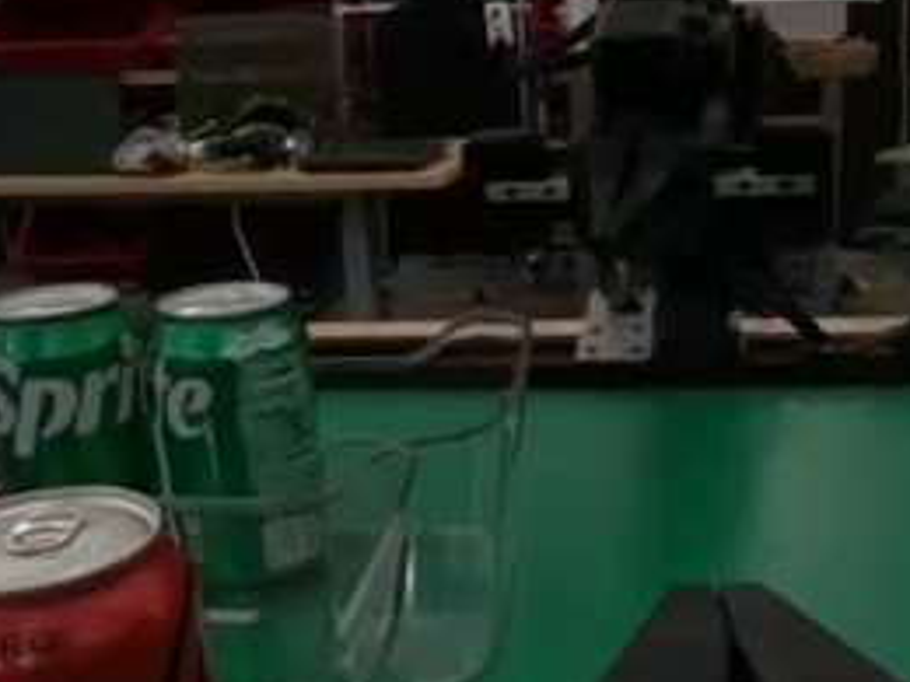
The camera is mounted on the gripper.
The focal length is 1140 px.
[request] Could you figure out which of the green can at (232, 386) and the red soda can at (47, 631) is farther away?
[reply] Farther: the green can
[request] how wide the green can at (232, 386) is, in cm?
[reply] I'd say 6.8 centimetres.
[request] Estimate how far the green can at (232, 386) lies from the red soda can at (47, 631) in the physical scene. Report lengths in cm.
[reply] 23.0 centimetres or so.
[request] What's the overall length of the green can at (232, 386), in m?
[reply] It's about 0.131 metres long.
